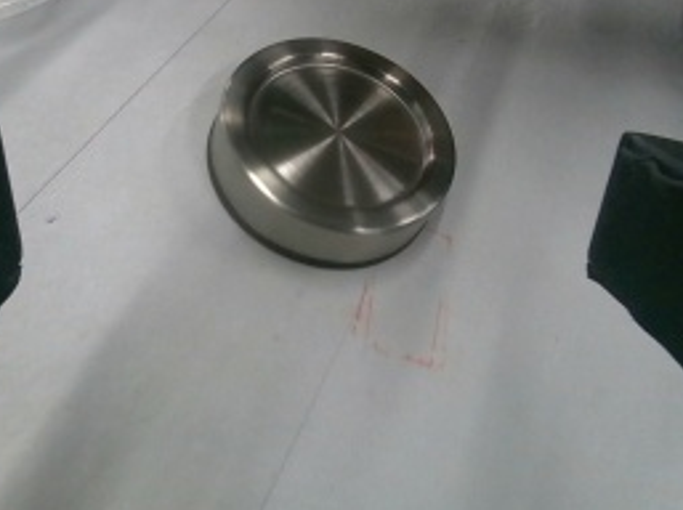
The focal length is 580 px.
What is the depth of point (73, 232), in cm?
15.3
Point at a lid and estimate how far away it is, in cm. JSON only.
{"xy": [330, 150], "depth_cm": 16.3}
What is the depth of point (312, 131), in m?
0.165
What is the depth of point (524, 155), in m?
0.203
